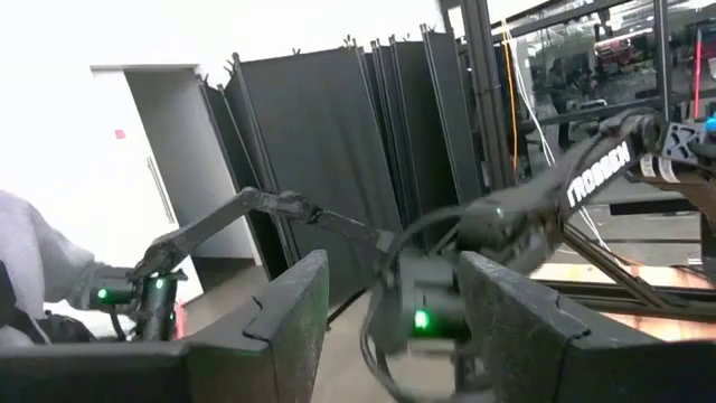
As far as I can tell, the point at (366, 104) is 2.6 meters from the camera.
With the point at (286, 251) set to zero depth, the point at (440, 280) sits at -2.1 meters.
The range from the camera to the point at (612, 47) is 3.0 meters.
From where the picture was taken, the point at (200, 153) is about 3.4 meters away.
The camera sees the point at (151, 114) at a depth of 3.2 meters.
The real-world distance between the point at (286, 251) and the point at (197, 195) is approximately 1.5 meters.
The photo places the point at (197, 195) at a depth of 3.4 meters.
